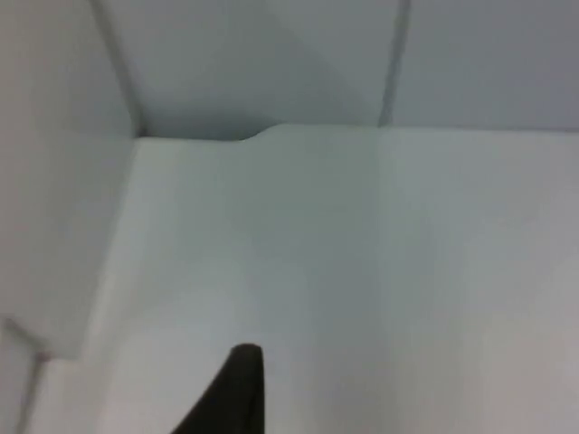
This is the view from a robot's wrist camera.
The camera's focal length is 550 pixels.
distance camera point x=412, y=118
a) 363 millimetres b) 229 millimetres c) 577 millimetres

c) 577 millimetres

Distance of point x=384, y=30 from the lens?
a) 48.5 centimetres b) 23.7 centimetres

a) 48.5 centimetres

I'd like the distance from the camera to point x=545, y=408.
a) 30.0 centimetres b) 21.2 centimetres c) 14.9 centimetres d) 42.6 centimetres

d) 42.6 centimetres

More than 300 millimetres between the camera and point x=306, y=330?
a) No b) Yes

b) Yes

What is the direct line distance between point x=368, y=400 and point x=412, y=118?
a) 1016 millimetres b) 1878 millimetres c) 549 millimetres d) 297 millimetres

d) 297 millimetres

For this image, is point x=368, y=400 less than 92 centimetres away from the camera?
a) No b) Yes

b) Yes

